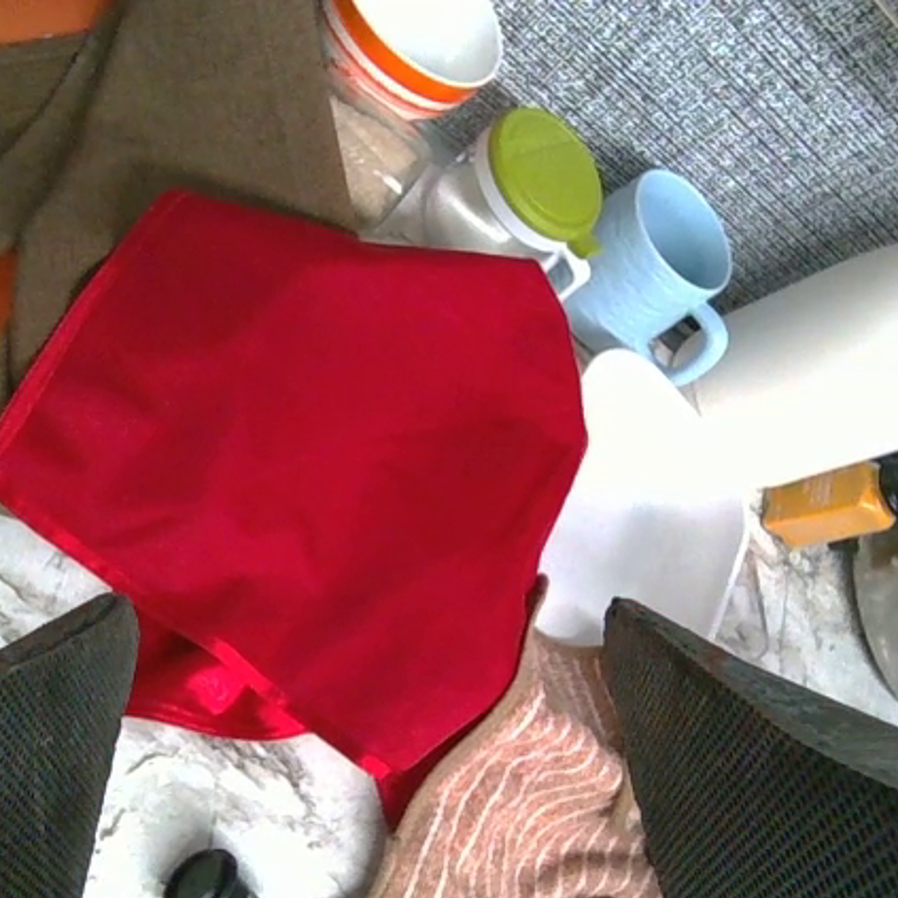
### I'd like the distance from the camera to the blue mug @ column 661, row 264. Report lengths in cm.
51

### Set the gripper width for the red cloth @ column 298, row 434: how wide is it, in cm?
25

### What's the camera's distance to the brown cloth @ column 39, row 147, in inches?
15

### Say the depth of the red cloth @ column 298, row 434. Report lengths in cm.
40

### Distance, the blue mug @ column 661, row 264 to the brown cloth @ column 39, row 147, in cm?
35

